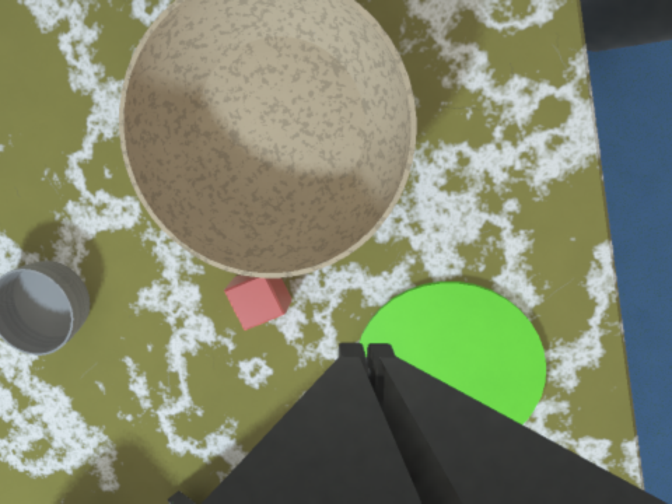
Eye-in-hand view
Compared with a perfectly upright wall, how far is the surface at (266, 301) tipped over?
89 deg
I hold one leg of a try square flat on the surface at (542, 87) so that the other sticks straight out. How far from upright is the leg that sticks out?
0 deg
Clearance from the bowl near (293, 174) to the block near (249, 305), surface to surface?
12 millimetres
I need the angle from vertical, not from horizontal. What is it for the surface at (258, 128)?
90 deg
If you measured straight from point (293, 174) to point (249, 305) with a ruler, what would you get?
68 millimetres
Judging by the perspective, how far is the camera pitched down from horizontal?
74 deg
